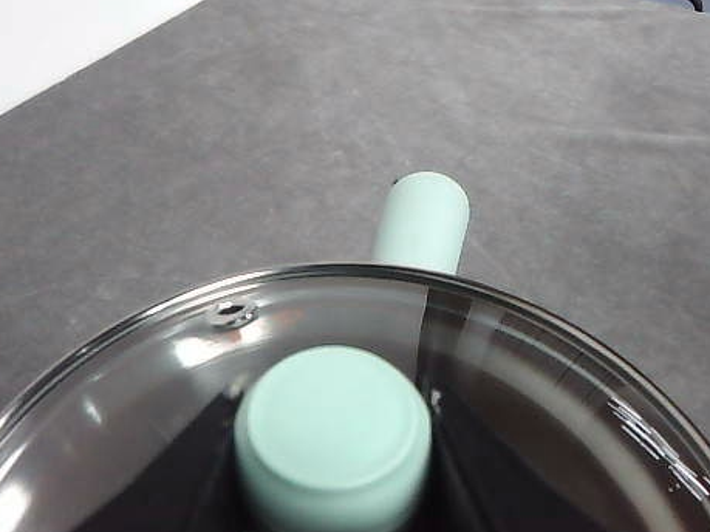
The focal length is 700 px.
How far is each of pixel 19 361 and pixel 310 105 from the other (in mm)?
278

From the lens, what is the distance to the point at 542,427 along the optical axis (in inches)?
6.67

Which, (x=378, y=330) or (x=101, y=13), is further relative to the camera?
(x=101, y=13)

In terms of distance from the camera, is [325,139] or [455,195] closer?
[455,195]

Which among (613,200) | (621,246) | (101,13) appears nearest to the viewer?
(621,246)

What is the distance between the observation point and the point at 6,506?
0.495 ft

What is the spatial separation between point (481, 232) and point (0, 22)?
0.37 m

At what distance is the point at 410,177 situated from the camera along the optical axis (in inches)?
10.40

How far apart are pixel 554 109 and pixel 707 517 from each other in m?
0.42

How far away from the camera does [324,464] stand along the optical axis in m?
0.10

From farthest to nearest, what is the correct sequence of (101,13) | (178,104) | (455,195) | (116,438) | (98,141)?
(101,13)
(178,104)
(98,141)
(455,195)
(116,438)

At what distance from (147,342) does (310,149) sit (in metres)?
0.32

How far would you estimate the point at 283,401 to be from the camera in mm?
110

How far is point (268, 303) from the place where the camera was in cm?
18.9

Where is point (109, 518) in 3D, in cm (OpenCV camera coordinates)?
(-2.8, 2.9, 8.0)

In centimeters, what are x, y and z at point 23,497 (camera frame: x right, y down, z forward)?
(-7.2, 5.0, 15.4)

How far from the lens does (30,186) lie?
44.8 centimetres

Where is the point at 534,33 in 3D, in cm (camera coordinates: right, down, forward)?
(15.7, -20.5, 61.6)

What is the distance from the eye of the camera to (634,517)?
0.507 ft

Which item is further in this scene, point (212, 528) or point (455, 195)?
point (455, 195)

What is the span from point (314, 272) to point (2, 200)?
1.070ft

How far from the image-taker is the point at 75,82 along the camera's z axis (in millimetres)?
544

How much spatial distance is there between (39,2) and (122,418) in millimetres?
446
